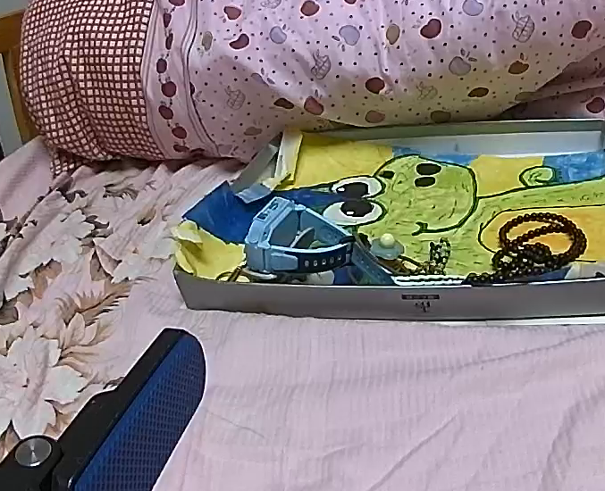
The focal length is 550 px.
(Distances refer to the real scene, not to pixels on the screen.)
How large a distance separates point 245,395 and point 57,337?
0.572ft

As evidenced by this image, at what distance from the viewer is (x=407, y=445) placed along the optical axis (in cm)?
27.1

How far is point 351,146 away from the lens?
1.840 feet

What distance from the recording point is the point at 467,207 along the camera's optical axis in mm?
455

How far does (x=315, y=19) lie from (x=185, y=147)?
0.207 metres

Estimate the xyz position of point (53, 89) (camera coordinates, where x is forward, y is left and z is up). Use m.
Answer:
(0.610, 0.316, 0.176)

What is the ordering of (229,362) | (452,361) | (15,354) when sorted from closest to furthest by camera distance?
(452,361) → (229,362) → (15,354)

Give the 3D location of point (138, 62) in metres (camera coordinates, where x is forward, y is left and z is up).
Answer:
(0.556, 0.186, 0.189)

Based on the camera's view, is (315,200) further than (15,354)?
Yes

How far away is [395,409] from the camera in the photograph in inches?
11.56

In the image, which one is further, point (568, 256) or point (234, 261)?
point (234, 261)

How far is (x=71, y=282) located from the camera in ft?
1.492

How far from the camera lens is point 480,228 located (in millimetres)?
426

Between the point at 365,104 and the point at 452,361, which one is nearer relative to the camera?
the point at 452,361

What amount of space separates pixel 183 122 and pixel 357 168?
0.190 metres

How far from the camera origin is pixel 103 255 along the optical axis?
0.477 metres

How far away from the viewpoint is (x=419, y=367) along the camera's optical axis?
0.316m

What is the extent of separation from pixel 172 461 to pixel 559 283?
0.818 feet

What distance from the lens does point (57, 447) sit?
7.7cm

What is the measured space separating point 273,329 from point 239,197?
0.548 ft

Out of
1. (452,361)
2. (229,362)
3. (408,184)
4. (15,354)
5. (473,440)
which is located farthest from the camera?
(408,184)

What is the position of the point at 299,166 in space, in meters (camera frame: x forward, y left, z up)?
(0.564, 0.003, 0.081)

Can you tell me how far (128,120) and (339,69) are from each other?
0.259m
